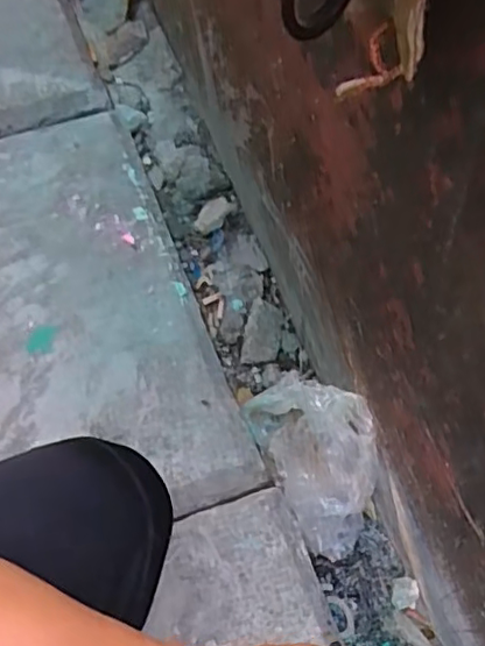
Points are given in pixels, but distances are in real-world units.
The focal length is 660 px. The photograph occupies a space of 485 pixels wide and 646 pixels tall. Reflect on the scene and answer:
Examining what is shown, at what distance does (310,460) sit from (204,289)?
310 millimetres

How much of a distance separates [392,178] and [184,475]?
0.413 meters

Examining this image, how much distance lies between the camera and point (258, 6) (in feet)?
2.038

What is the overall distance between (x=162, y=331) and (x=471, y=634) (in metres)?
0.492

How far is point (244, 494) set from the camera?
719mm

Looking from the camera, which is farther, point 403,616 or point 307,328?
point 307,328

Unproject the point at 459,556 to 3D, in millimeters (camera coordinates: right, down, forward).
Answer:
(193, 207, 541)

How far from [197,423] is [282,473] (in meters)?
0.114

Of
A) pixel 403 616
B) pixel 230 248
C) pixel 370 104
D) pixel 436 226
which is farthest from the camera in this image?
pixel 230 248

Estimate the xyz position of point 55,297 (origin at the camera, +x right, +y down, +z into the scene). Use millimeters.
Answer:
(-227, -24, 859)

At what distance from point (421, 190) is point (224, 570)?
431 millimetres

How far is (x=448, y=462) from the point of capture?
502mm

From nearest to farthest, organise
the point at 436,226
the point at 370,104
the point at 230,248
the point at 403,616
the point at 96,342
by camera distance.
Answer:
the point at 436,226 < the point at 370,104 < the point at 403,616 < the point at 96,342 < the point at 230,248

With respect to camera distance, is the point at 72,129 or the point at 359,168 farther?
the point at 72,129

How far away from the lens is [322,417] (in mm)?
688

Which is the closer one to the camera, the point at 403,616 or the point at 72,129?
the point at 403,616

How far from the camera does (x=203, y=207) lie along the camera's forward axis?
989 mm

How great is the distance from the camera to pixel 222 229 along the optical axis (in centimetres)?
96.5

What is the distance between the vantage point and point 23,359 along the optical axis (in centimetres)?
81.7

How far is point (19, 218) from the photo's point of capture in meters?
0.940

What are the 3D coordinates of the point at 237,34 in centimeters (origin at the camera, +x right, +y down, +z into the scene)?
(0.0, -27.3, 70.6)

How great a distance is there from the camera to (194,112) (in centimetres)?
105.6

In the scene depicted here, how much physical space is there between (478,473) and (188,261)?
59.1 centimetres
